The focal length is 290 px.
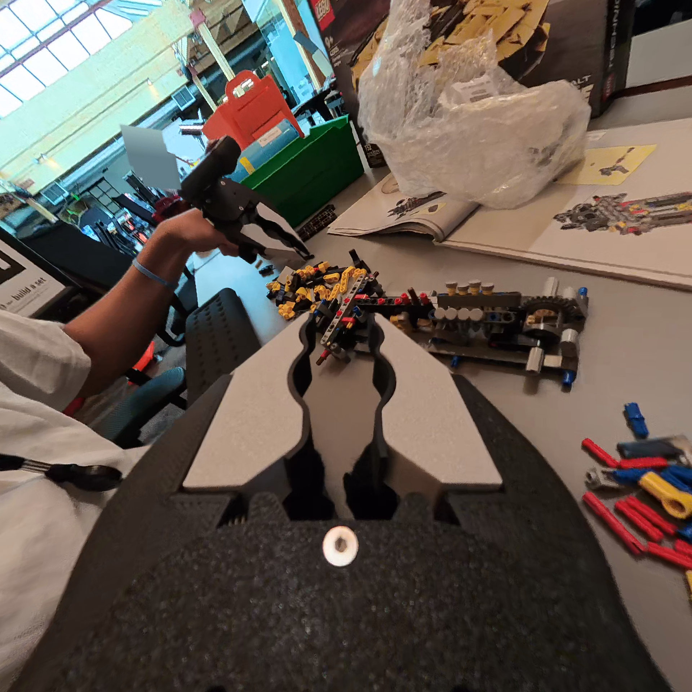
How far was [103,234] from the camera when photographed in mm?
4092

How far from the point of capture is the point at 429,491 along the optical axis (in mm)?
64

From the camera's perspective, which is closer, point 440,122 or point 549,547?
point 549,547

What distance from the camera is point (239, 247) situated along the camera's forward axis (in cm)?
43.0

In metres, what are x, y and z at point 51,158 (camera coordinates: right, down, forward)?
(-4.821, -3.073, 4.756)

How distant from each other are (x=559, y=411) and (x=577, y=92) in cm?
24.2

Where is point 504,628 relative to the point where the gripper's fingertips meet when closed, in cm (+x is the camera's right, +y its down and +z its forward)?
(2.3, 5.5, -11.1)

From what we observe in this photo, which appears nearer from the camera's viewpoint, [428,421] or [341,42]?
[428,421]

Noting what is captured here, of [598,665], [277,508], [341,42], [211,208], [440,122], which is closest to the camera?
[598,665]

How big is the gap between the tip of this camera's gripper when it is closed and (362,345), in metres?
0.111

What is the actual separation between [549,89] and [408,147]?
110 millimetres

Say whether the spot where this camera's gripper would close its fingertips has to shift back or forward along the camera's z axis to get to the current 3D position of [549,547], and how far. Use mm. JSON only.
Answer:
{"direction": "back", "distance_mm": 99}

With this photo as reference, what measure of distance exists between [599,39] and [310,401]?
448 millimetres

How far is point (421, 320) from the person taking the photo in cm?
23.5

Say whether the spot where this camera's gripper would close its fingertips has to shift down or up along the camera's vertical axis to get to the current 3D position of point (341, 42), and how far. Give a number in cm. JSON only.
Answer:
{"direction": "up", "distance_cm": 46.2}

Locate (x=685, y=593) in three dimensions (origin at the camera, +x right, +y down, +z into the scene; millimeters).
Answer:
(122, 89, 105)

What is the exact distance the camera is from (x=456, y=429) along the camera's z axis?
0.075 meters

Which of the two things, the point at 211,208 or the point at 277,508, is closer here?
the point at 277,508

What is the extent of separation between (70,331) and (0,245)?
39.5 centimetres

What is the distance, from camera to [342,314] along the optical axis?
0.901ft

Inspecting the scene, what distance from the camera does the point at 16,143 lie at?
4490 millimetres

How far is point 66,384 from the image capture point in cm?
38.9

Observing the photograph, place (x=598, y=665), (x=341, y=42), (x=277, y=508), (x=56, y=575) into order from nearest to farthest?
1. (x=598, y=665)
2. (x=277, y=508)
3. (x=56, y=575)
4. (x=341, y=42)

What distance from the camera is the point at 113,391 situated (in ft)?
7.836

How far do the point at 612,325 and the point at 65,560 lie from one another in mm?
381

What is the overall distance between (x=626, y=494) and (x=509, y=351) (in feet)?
0.291

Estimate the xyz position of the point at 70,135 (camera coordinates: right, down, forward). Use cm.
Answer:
(-449.0, -342.7, 473.1)
